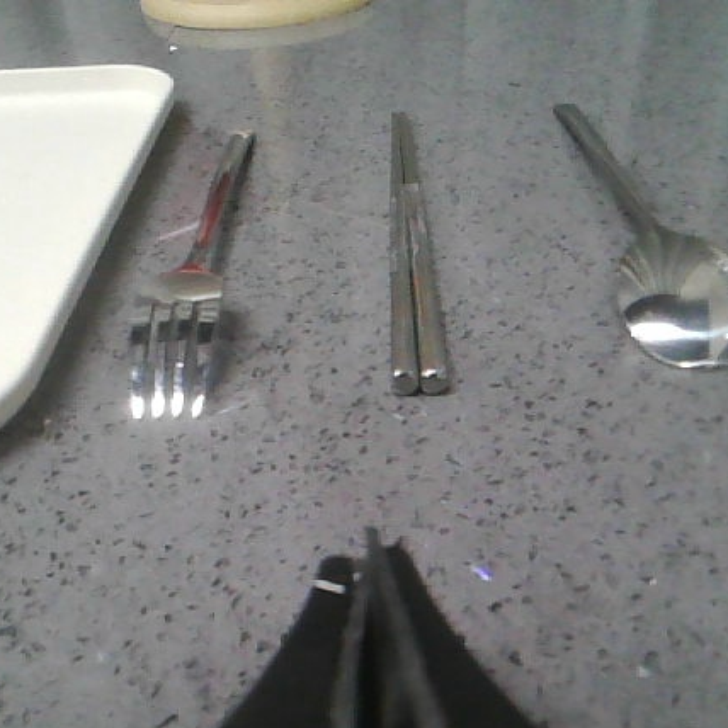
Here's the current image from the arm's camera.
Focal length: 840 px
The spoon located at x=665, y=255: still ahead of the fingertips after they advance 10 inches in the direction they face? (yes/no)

no

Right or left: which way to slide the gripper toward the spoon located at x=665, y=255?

right

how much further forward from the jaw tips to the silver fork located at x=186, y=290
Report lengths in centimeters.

13 centimeters

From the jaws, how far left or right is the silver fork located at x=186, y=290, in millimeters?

left: 51 millimeters

